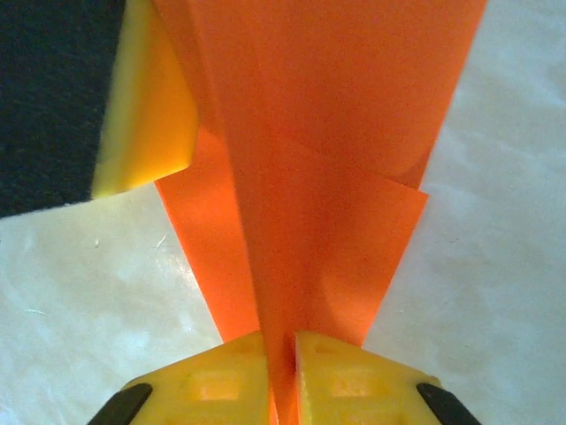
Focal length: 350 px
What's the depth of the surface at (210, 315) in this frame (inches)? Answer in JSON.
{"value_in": 4}
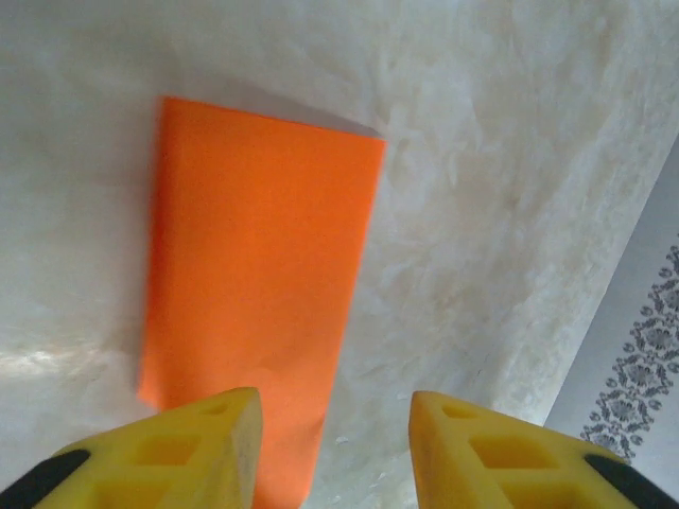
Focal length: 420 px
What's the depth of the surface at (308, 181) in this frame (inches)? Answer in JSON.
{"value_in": 6}
